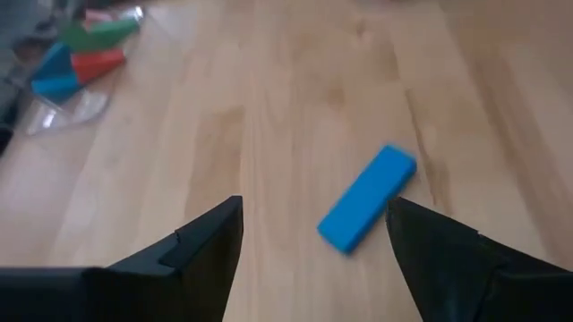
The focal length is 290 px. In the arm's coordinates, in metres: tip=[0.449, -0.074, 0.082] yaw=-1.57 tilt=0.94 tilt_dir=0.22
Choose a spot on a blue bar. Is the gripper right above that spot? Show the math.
Blue bar: pixel (367, 197)
Where the gripper would land: (346, 267)
Offset right in the image ≈ 0.020 m
Offset up in the image ≈ 0.039 m
Image right, in the arm's axes = (cos(yaw), sin(yaw)) = (cos(-1.57), sin(-1.57)) = (0.001, -1.000)
Image up, in the arm's axes = (-sin(yaw), cos(yaw)) = (1.000, 0.001)
Move = offset right × image right + offset up × image up = 0.020 × (0.001, -1.000) + 0.039 × (1.000, 0.001) = (0.039, -0.020) m
Target = tip + move = (0.449, -0.074) + (0.039, -0.020) = (0.488, -0.094) m
Distance to move = √(0.039² + (-0.020)²) = 0.044 m
Lined up (within 0.02 m)? 0.044 ≥ 0.02, so no
